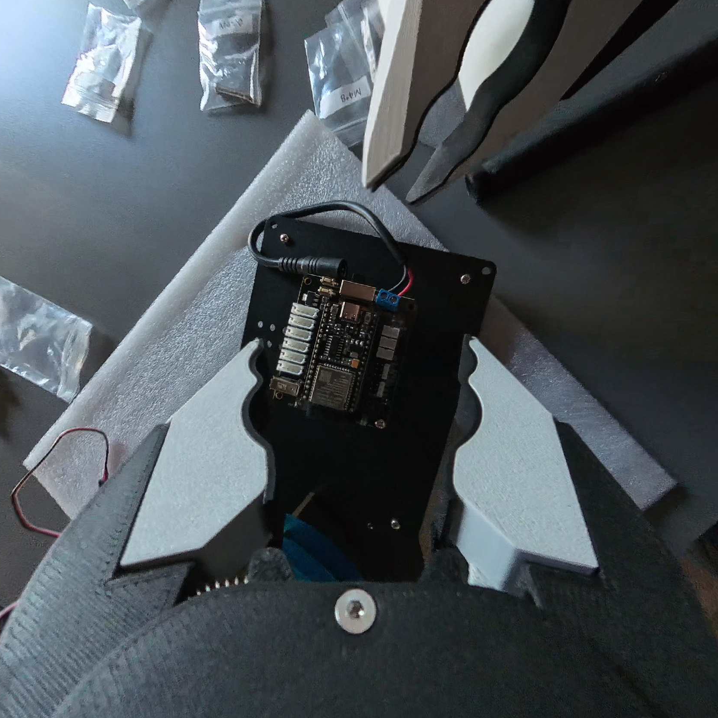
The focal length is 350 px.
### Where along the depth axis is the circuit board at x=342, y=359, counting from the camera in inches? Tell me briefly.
Looks like 6.6 in.

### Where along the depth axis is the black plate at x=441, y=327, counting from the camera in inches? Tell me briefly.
Looks like 7.3 in.

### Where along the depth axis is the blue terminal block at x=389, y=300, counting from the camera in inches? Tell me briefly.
Looks like 6.6 in.

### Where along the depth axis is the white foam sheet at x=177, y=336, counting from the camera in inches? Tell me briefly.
Looks like 8.9 in.

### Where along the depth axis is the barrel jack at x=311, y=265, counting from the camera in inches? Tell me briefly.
Looks like 7.2 in.

